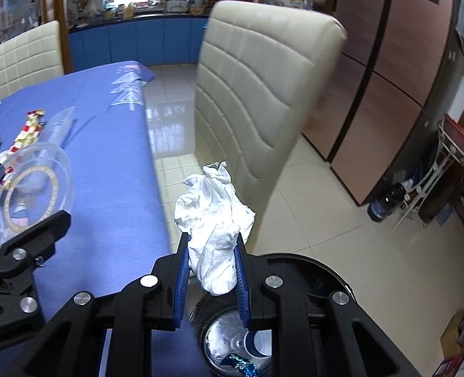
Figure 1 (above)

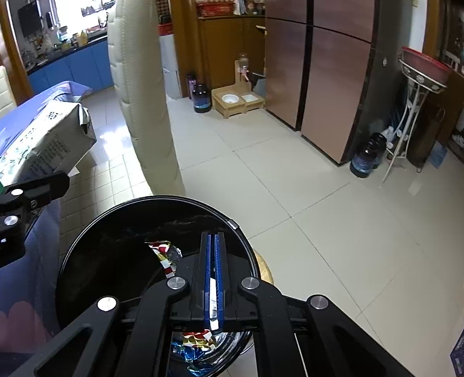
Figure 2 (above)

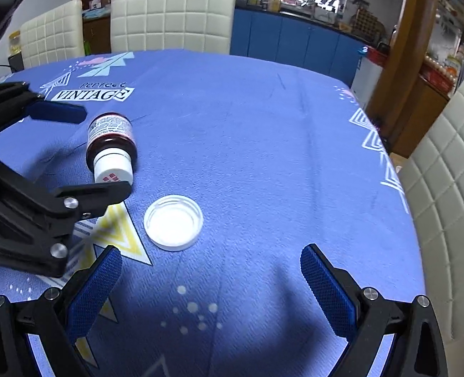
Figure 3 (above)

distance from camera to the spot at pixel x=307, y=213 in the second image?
Maybe 108.0 centimeters.

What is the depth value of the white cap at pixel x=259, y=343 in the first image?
It's about 34.9 centimeters away.

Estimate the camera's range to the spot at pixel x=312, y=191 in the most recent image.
Around 18.9 centimeters.

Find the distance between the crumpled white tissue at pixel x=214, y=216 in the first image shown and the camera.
I'd say 13.3 centimeters.

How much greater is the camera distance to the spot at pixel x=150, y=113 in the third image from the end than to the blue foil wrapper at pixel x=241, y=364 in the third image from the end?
Close to 146.7 centimeters.

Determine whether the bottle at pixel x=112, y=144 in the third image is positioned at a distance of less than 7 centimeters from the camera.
no

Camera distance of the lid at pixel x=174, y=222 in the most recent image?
It's 14.4 centimeters away.

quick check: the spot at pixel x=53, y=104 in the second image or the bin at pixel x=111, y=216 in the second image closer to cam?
The spot at pixel x=53, y=104 in the second image, by the look of it.

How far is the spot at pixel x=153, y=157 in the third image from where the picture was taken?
Depth: 19.5 centimeters.

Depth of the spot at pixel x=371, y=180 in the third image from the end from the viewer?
Looks like 119.7 centimeters.

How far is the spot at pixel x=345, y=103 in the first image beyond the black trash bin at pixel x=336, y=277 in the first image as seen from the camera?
Looks like 99.9 centimeters.

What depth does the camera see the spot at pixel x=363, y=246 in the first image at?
Around 112.7 centimeters.

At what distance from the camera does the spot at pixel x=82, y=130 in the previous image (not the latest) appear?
11.9 centimeters or so.

